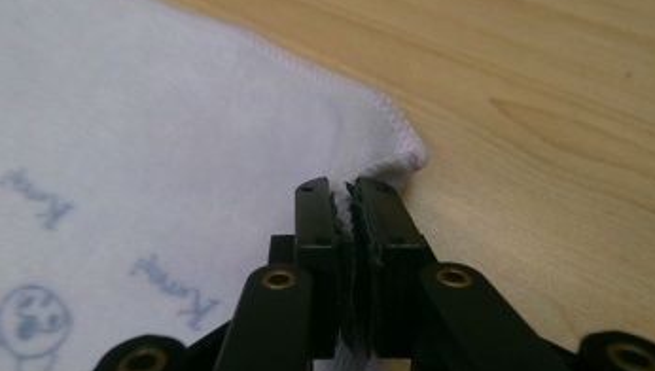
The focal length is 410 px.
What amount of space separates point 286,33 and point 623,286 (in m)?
0.131

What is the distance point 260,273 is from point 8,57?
0.143 metres

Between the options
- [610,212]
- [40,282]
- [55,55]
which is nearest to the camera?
[40,282]

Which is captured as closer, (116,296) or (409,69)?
(116,296)

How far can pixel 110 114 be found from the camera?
5.36 inches

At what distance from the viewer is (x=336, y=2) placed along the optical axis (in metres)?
0.155

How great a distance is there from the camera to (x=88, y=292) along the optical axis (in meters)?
0.094

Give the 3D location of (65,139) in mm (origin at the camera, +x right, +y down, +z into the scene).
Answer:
(-88, -16, 132)

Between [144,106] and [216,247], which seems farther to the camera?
[144,106]

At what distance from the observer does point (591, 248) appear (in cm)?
11.9

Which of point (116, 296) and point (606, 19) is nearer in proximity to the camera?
point (116, 296)

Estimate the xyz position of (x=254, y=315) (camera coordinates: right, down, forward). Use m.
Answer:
(-0.011, 0.020, 0.064)

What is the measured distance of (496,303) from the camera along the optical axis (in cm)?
6.7

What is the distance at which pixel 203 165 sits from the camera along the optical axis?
11.4cm

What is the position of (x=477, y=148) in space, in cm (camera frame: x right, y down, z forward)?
(4.7, -1.2, 13.1)

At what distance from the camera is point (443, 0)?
0.510ft

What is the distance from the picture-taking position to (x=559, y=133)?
0.133 metres

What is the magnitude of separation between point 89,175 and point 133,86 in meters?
0.041

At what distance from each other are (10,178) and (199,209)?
7.2cm

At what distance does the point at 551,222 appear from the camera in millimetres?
122

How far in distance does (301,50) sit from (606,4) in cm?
11.3

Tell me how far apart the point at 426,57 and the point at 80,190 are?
0.388 ft

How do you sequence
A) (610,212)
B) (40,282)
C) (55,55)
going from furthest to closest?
(55,55), (610,212), (40,282)
